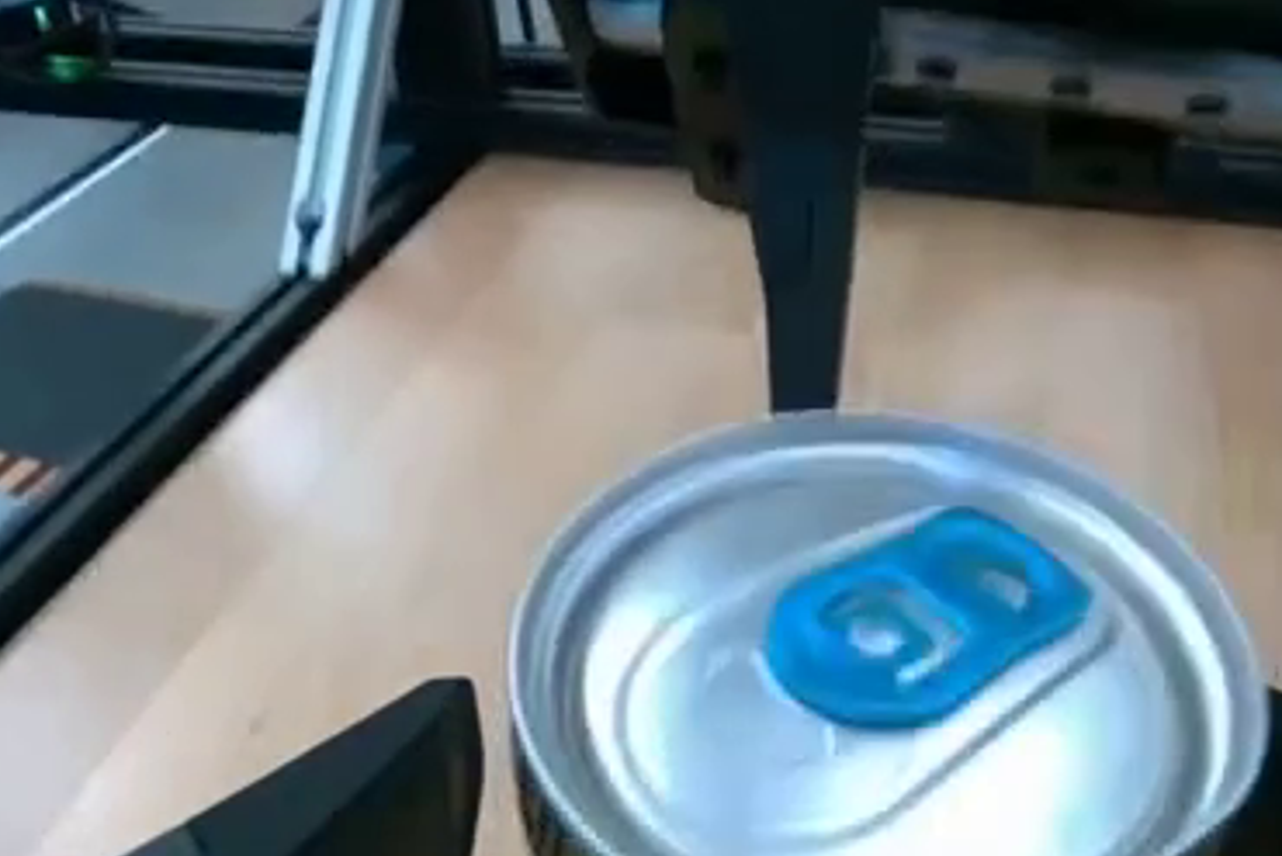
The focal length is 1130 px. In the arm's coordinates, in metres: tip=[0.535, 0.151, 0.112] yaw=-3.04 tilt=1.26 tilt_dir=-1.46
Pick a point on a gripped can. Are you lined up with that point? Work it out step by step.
Gripped can: pixel (895, 691)
Going straight down, the gripper lands at: (829, 738)
Error right in the image ≈ 0.002 m
Error up in the image ≈ -0.020 m (measured parallel to the ground, though from here the point appears above the landing spot)
Image right, in the arm's axes = (cos(yaw), sin(yaw)) = (cos(-3.04), sin(-3.04)) = (-0.995, -0.101)
Image up, in the arm's axes = (-sin(yaw), cos(yaw)) = (0.101, -0.995)
Move = error right * image right + error up * image up = 0.002 * (-0.995, -0.101) + (-0.020) * (0.101, -0.995) = (-0.004, 0.020) m
Target = tip + move = (0.535, 0.151) + (-0.004, 0.020) = (0.531, 0.171) m
Distance to move = sqrt((-0.004)^2 + 0.020^2) = 0.02040 m
Lined up (within 0.02 m)? 0.02040 >= 0.02, so no
